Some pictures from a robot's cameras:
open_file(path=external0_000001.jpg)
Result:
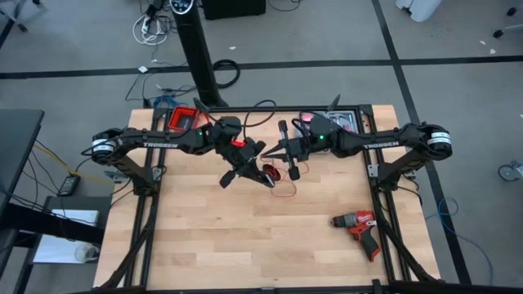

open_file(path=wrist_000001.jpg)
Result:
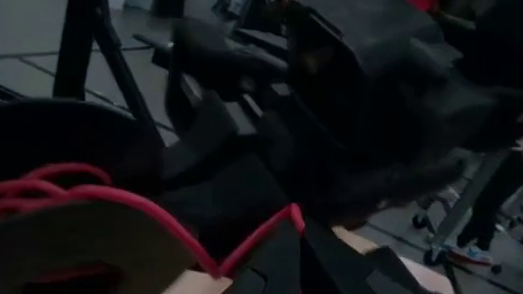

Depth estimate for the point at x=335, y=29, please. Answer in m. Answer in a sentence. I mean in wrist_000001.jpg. Along the camera's viewing axis, the point at x=335, y=29 is 0.120 m out.
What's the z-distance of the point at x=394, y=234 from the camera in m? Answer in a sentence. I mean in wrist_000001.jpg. Measured from the camera, the point at x=394, y=234 is 2.465 m away.
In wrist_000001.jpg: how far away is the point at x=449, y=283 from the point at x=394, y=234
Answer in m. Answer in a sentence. As the crow flies, the point at x=394, y=234 to the point at x=449, y=283 is 1.899 m.
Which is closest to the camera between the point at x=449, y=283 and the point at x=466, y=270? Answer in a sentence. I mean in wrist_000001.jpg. Of the point at x=466, y=270 and the point at x=449, y=283, the one nearer the lens is the point at x=449, y=283.
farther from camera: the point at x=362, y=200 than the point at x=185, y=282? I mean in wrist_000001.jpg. no
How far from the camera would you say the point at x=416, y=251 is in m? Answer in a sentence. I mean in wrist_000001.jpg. Relative to the camera, the point at x=416, y=251 sits at a depth of 2.390 m.
